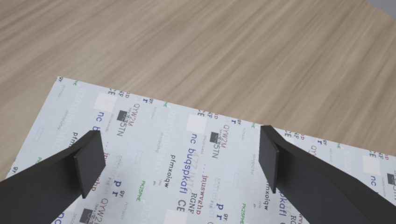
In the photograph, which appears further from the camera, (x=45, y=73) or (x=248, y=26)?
(x=248, y=26)

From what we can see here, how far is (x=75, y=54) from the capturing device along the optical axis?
196 millimetres

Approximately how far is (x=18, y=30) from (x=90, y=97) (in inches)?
3.27

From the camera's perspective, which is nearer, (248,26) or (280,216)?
(280,216)

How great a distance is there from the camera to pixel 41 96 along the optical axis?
0.587 feet

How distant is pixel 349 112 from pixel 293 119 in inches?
1.97

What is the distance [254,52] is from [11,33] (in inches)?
7.54

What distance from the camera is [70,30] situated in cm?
20.4

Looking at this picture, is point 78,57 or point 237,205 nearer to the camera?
point 237,205

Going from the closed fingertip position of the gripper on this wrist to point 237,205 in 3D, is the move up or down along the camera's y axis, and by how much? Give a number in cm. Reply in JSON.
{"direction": "down", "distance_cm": 4.2}

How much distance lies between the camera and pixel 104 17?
214 mm

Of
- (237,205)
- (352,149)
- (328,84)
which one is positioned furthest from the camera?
(328,84)

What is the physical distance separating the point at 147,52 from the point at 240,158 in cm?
10.9

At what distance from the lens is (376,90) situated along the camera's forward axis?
0.22m

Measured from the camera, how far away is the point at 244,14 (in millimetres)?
236

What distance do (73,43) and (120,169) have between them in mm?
108

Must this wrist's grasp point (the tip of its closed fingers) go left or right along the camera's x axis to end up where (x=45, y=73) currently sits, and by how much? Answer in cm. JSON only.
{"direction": "left", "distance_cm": 10.1}

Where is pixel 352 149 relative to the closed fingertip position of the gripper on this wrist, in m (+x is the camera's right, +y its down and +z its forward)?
(0.126, 0.009, 0.051)

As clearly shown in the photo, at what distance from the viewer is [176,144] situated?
0.18 meters

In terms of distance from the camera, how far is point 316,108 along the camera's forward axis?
0.20 m

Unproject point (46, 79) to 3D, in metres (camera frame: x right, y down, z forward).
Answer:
(-0.109, -0.024, 0.185)

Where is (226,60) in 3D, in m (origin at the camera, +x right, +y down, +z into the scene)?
(0.024, -0.042, 0.212)

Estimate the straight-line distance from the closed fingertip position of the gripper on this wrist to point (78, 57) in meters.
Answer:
0.11

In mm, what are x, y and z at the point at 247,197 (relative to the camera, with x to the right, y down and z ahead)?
(33, 56, 169)

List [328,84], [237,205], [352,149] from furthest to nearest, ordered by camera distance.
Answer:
[328,84], [352,149], [237,205]

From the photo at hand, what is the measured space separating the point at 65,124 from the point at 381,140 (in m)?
0.23

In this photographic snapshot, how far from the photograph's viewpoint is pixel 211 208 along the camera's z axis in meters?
0.16
